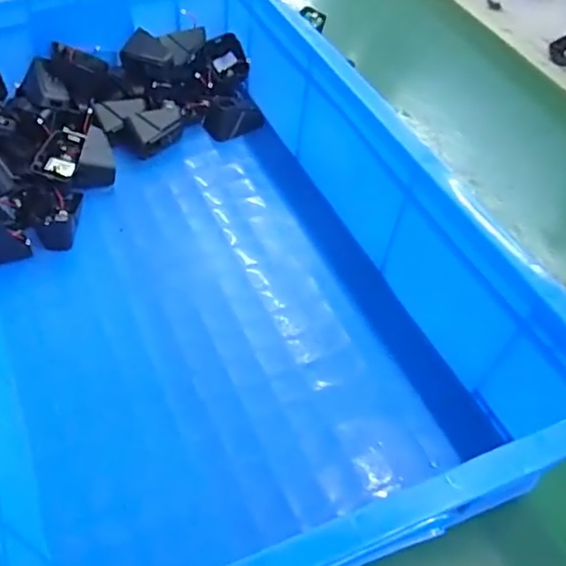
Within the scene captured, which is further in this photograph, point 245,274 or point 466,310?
point 245,274

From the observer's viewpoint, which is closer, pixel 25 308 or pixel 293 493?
pixel 293 493

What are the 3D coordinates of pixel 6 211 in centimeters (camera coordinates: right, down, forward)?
(-28.6, -7.4, 55.9)

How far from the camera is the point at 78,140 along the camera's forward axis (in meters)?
0.625

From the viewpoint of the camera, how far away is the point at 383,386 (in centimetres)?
49.8

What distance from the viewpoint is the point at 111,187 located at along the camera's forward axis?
0.618 meters

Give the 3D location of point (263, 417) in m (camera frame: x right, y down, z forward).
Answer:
(-0.017, 0.113, 0.469)

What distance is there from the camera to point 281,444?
17.81 inches

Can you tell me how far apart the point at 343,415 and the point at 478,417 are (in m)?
0.105

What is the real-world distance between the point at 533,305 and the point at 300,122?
0.334m

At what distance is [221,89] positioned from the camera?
27.87 inches

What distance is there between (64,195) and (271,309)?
0.843 feet

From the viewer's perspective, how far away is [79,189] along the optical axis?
60.0 cm

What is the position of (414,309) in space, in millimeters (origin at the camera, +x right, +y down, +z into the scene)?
(114, 24, 527)

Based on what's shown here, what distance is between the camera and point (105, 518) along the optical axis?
15.63 inches

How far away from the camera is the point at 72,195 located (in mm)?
596

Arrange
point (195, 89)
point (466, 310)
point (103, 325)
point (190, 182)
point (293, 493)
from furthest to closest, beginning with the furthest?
point (195, 89)
point (190, 182)
point (103, 325)
point (466, 310)
point (293, 493)

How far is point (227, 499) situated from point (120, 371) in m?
0.149

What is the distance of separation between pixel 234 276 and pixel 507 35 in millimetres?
663

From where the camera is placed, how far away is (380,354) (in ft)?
1.701

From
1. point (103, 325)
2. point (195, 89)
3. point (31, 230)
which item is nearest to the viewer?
point (103, 325)

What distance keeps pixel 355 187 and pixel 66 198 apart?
0.301 metres

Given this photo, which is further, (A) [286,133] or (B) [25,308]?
(A) [286,133]
